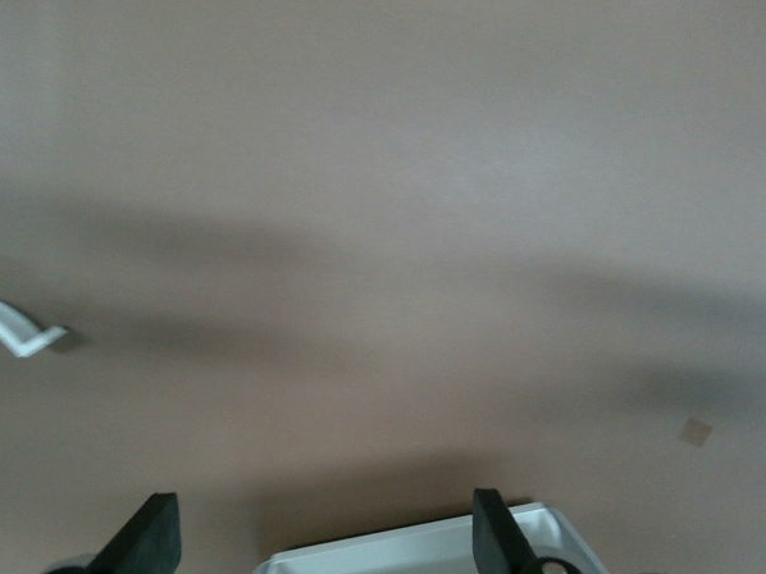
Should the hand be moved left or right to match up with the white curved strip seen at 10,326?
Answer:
Left
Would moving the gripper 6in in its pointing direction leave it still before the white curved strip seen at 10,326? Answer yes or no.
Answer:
Yes
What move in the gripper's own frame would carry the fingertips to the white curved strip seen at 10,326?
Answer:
Left by 9.9in; up by 1.4in; forward by 8.1in
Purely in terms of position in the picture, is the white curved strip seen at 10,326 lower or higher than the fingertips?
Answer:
Higher
